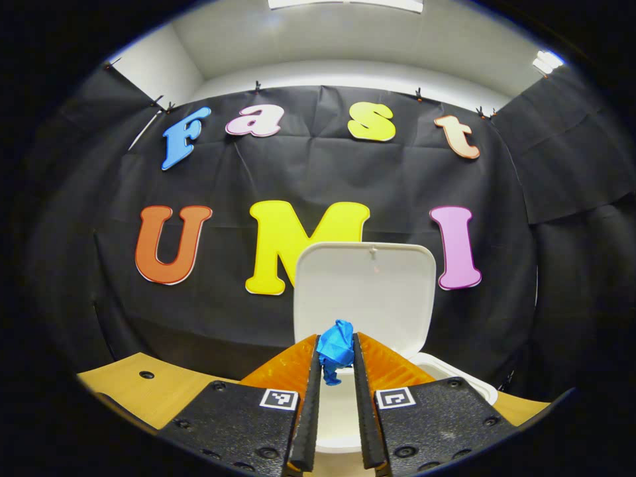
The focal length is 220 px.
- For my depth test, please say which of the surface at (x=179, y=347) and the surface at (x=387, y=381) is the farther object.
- The surface at (x=179, y=347).
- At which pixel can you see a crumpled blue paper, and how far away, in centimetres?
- (x=335, y=348), 11 cm
